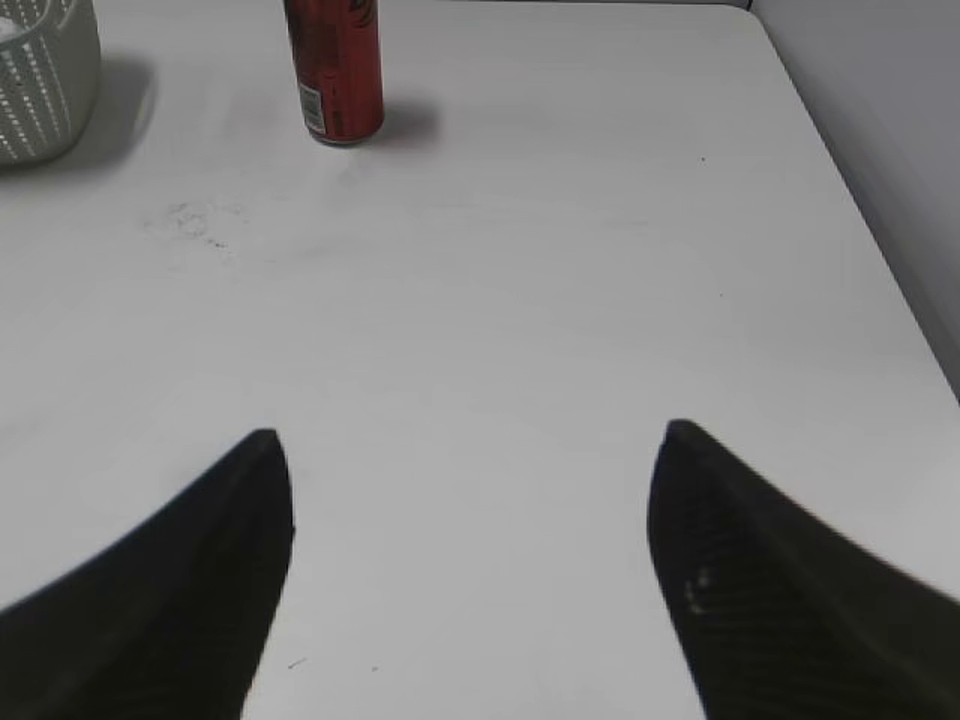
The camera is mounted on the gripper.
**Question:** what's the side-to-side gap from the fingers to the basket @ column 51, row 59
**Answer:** 240 millimeters to the left

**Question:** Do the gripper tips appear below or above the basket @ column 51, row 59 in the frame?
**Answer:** Below

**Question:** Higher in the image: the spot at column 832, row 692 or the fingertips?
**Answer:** The fingertips

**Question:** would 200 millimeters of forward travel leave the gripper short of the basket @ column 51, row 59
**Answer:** Yes

